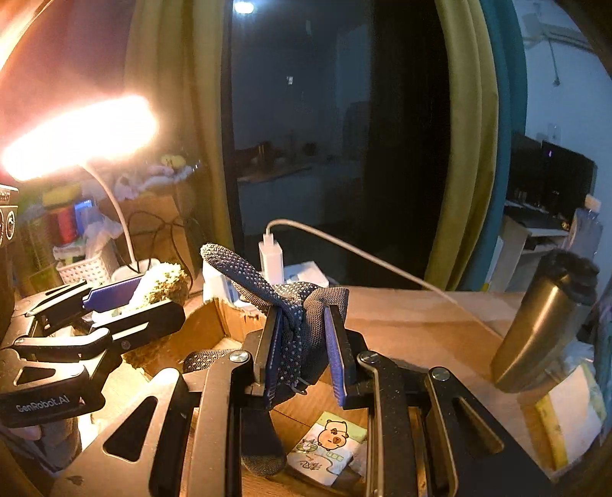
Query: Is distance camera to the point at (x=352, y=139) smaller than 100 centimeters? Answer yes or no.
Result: Yes
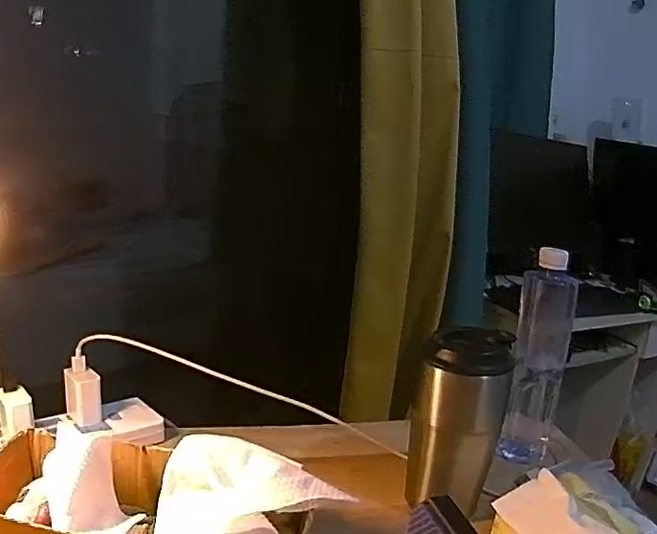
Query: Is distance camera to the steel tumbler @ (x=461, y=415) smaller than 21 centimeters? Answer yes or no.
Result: No
